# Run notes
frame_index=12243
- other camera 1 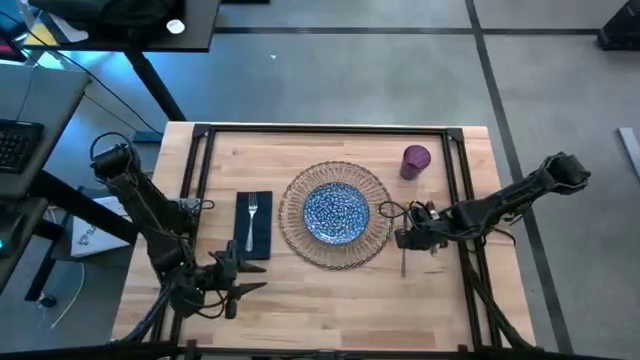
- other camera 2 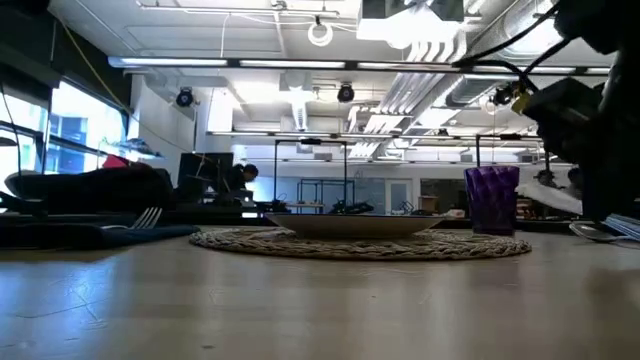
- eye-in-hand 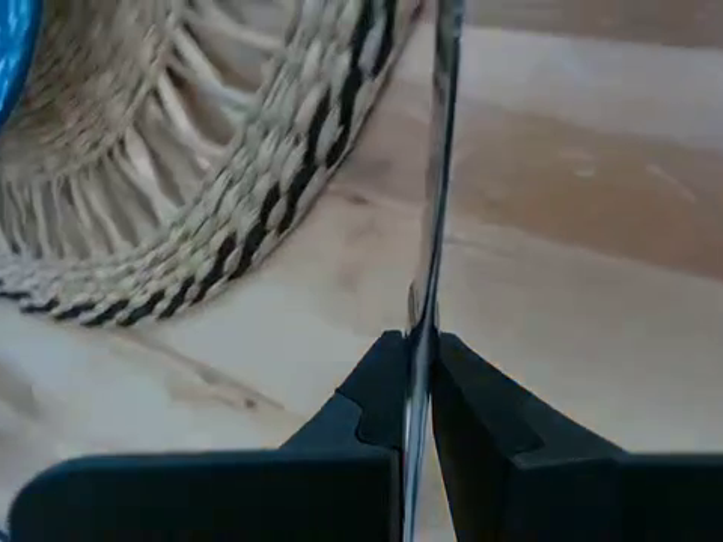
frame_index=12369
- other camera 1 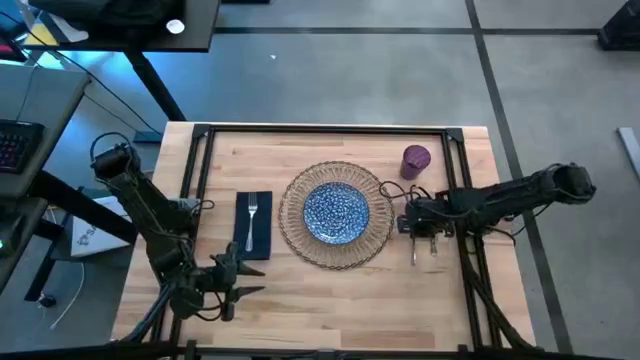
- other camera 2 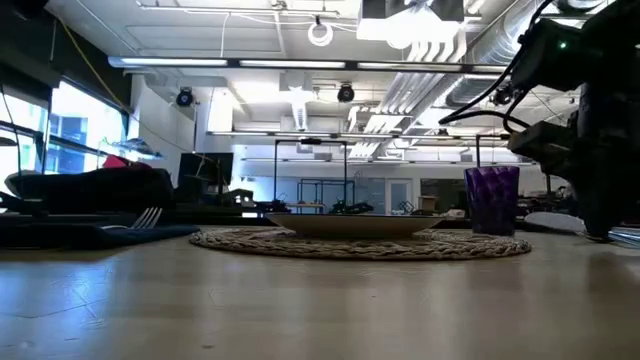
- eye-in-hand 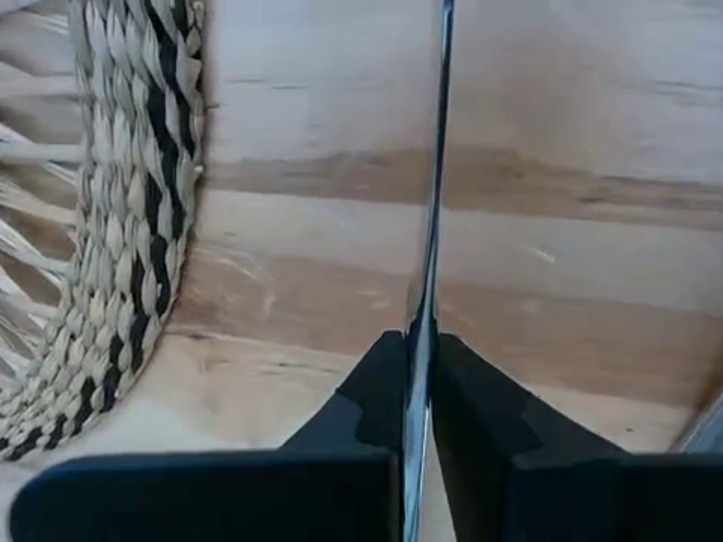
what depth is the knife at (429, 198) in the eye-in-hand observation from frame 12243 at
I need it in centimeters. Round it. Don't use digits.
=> Thirteen centimetres
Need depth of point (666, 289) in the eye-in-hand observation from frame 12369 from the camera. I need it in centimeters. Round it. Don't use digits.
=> Ten centimetres
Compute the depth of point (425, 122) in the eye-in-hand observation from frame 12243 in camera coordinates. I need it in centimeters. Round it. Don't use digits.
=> Twelve centimetres
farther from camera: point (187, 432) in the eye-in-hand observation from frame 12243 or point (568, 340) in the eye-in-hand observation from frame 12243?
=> Point (187, 432) in the eye-in-hand observation from frame 12243
